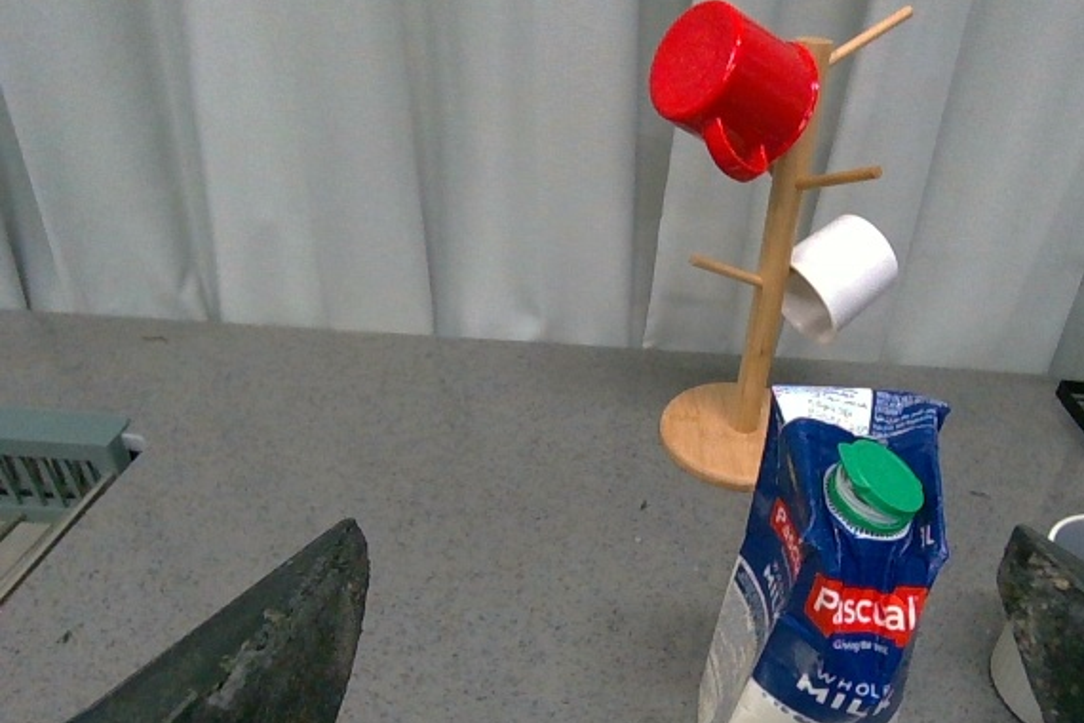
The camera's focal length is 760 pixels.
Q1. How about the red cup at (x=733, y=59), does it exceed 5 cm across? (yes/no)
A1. yes

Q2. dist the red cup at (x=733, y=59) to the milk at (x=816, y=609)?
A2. 27.7 cm

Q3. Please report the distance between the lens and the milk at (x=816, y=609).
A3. 25.1 cm

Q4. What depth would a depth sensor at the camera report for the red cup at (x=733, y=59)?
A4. 38.2 cm

